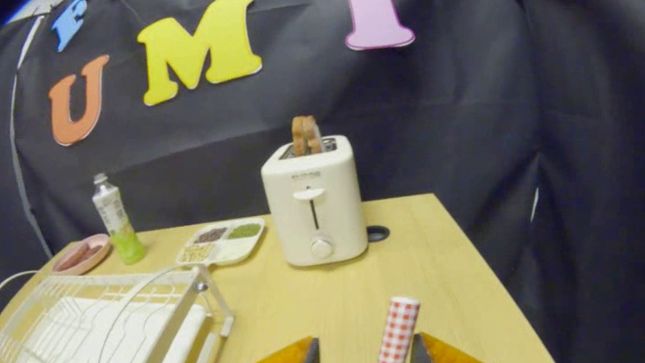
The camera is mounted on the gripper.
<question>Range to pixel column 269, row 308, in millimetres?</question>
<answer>About 324 millimetres from the camera.</answer>
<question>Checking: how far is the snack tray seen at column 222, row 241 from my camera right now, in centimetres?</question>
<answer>Depth: 52.0 centimetres.</answer>
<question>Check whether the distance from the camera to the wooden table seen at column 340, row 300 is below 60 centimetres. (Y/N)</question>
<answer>Y</answer>
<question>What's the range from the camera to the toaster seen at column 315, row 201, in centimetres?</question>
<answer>36.1 centimetres from the camera.</answer>
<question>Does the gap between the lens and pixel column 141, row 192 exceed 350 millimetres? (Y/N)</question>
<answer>Y</answer>
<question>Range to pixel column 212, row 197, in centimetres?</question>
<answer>Around 72.6 centimetres.</answer>
